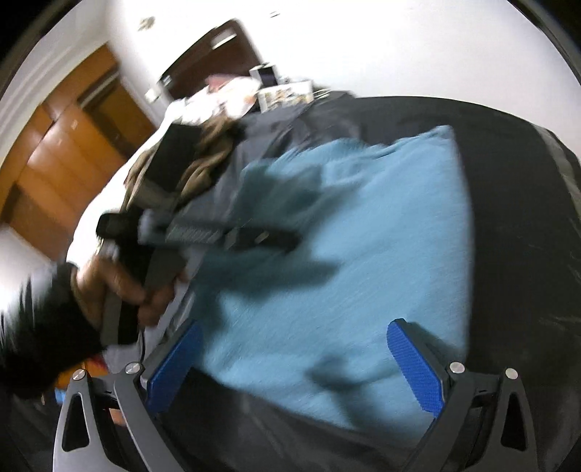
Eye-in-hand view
**Question:** which is nearer, the point at (374,92) or the point at (183,113)
**Answer:** the point at (374,92)

**Question:** More than 250cm between the camera and the point at (245,70)?
**Answer:** no

**Question:** Which one's further back, the point at (476,230) or the point at (159,292)?
**Answer:** the point at (476,230)

